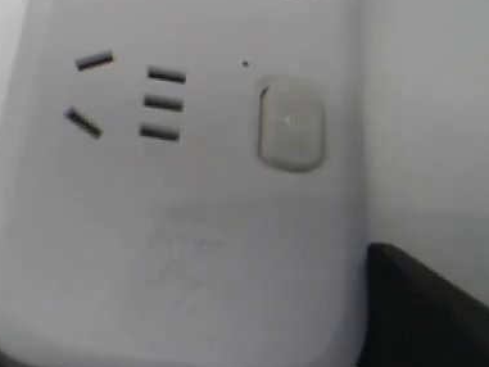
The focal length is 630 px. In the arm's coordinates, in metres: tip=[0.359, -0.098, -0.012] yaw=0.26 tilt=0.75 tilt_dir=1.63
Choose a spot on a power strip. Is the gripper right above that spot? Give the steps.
Power strip: pixel (170, 240)
Going straight down, the gripper lands at: (171, 316)
Gap right in the image ≈ -0.005 m
Gap up in the image ≈ 0.009 m
Image right, in the arm's axes = (cos(yaw), sin(yaw)) = (cos(0.26), sin(0.26)) = (0.966, 0.257)
Image up, in the arm's axes = (-sin(yaw), cos(yaw)) = (-0.257, 0.966)
Move = gap right × image right + gap up × image up = -0.005 × (0.966, 0.257) + 0.009 × (-0.257, 0.966) = (-0.007, 0.007) m
New position = tip + move = (0.359, -0.098) + (-0.007, 0.007) = (0.352, -0.091) m
Distance to move = √((-0.007)² + 0.007²) = 0.010 m
Lined up (within 0.02 m)? 0.010 < 0.02, so yes
